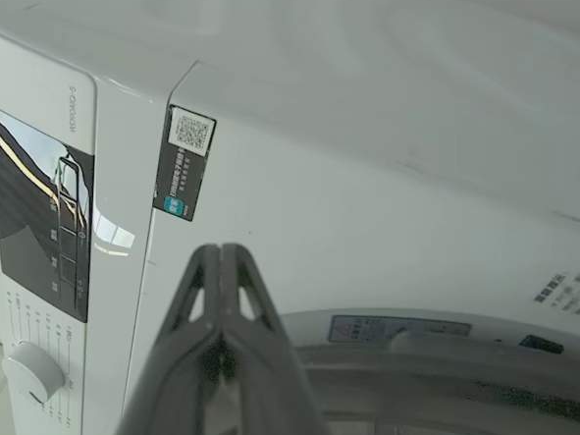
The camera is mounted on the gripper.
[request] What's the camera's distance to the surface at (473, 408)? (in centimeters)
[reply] 27.7
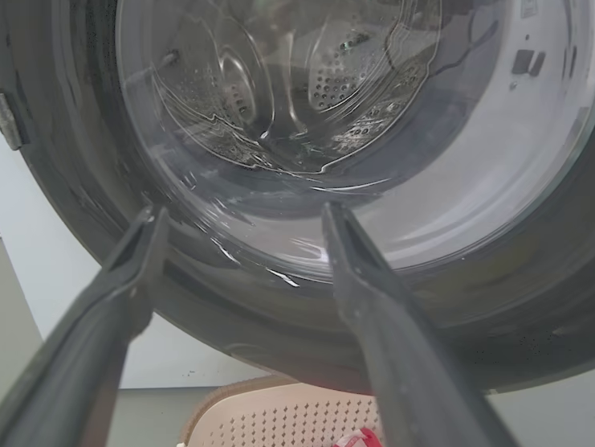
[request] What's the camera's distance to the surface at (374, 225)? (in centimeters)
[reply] 43.9
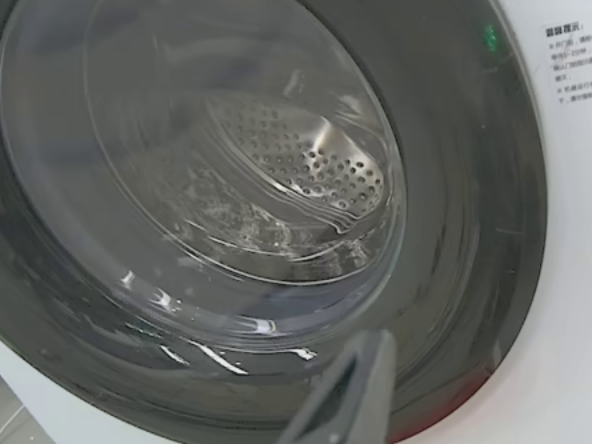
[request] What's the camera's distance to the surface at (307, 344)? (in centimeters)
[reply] 56.0
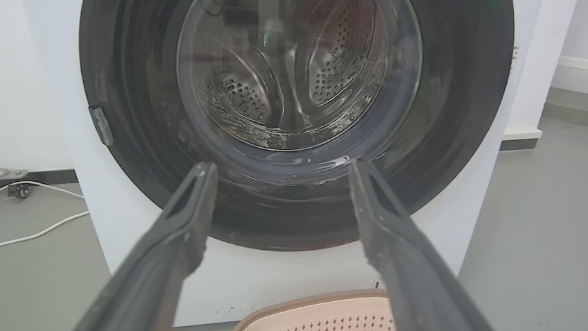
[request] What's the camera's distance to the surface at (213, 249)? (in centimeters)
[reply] 53.8
